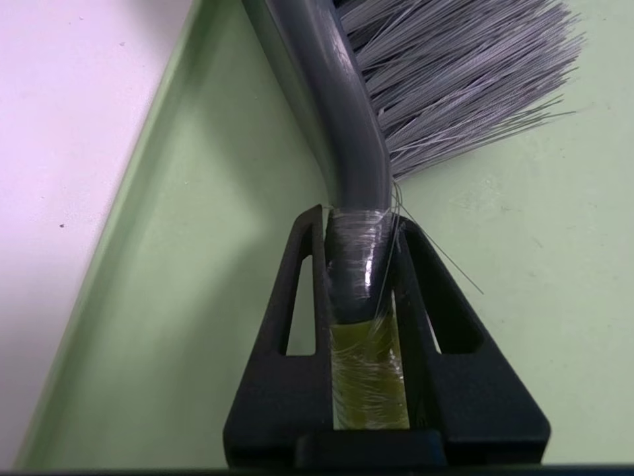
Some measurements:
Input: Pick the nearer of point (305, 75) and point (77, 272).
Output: point (305, 75)
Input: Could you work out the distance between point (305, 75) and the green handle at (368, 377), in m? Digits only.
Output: 0.085
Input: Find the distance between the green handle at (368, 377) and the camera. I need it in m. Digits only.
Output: 0.117
